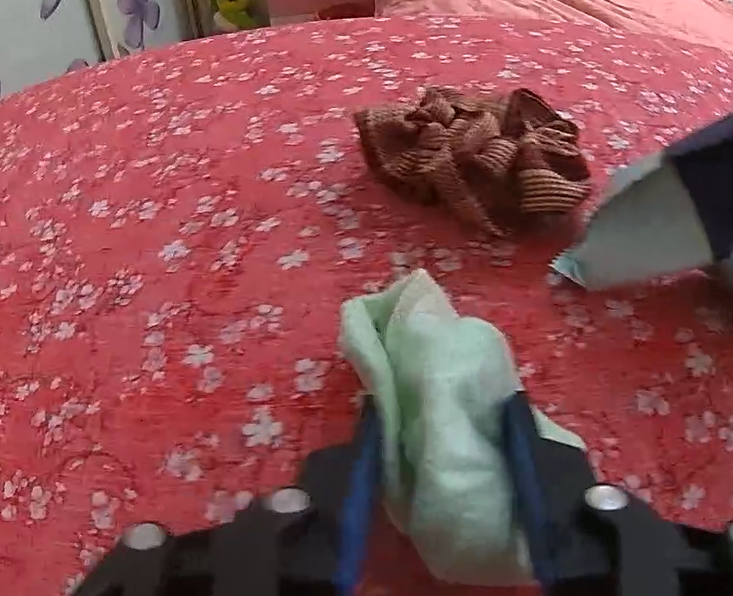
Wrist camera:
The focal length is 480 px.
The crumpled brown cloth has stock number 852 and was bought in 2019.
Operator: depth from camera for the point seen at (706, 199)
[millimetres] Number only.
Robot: 119
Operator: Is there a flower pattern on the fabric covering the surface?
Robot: Yes, there is.
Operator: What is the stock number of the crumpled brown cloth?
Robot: Its stock number is 852.
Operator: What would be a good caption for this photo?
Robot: A gripper reaches around a pale green cloth on a red floral cover, with a crumpled brown cloth nearby.
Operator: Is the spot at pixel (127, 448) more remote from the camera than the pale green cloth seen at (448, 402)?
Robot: Yes.
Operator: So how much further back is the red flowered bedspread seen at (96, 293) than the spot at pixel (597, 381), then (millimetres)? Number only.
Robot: 38
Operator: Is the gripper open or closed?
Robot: The gripper is open, with its two fingers apart.
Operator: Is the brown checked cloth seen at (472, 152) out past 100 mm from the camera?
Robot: Yes.
